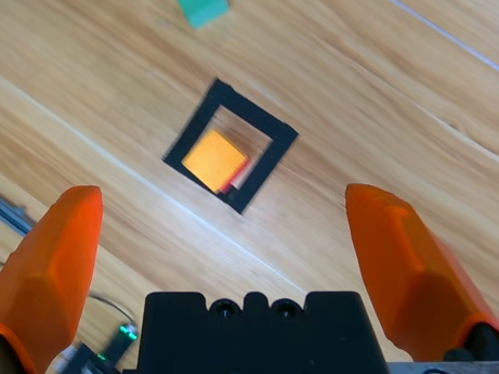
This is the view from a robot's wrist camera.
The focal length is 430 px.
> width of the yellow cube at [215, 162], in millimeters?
Approximately 44 mm.
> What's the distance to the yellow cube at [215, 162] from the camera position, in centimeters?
36.2 cm, roughly.
